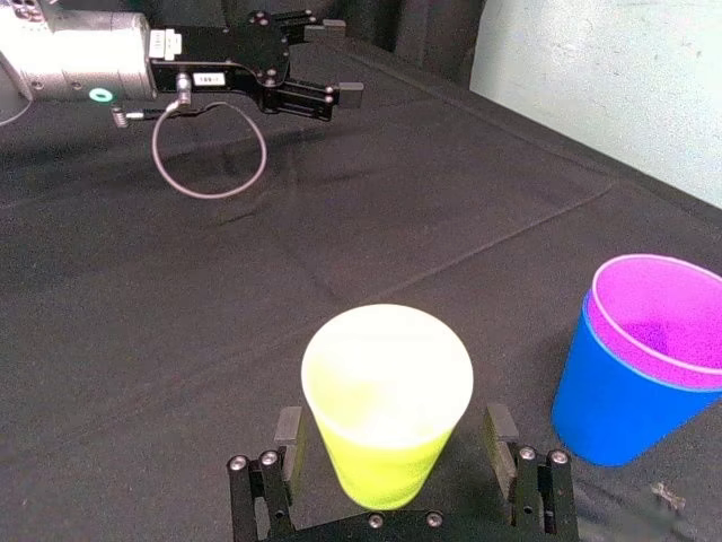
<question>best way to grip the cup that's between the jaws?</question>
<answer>Close gently on its opposite sides</answer>
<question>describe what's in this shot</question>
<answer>A gripper's open jaws sit either side of a yellow-green cup on a dark cloth, with a purple cup nested in a blue one to the right and another robot arm with a gripper at the upper left.</answer>
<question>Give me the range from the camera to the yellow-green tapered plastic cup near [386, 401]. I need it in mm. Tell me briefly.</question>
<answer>I'd say 204 millimeters.</answer>
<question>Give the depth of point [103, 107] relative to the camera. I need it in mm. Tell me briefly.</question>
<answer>Looks like 547 millimeters.</answer>
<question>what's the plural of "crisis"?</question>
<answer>The plural of "crisis" is "crises".</answer>
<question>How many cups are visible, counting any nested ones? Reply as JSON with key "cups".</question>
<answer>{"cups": 3}</answer>
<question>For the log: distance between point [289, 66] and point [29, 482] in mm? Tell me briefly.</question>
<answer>About 298 millimeters.</answer>
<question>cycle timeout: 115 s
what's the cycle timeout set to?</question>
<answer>115 s</answer>
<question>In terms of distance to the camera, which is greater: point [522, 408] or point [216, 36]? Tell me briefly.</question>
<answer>Point [216, 36] lies farther out.</answer>
